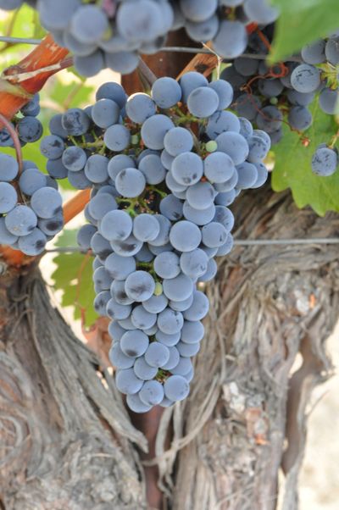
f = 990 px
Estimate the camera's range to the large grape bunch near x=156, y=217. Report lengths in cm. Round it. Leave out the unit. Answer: 53
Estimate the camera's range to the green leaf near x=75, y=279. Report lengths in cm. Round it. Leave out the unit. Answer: 79
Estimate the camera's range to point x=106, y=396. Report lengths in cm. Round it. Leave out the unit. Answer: 71
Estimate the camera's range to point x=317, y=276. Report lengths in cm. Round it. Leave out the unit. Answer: 75
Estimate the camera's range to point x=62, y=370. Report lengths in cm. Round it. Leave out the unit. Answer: 70
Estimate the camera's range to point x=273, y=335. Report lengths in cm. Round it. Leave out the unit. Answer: 75
